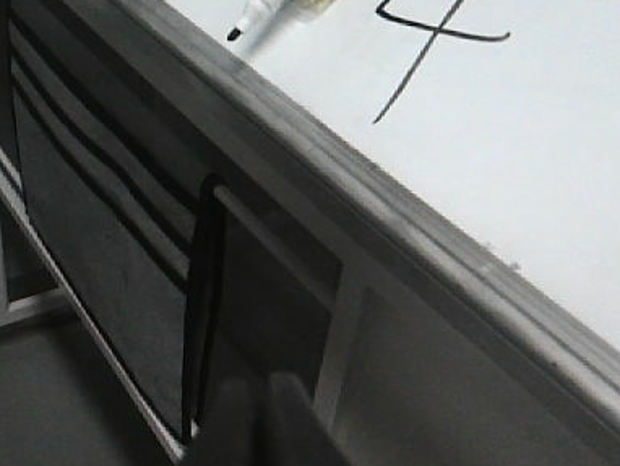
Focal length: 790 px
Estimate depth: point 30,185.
Close to 92.2 cm.
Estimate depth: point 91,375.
Close to 131.6 cm.
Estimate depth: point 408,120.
Close to 35.5 cm.
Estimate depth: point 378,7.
Close to 39.1 cm.
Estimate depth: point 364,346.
Close to 44.3 cm.
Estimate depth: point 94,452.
Close to 120.7 cm.
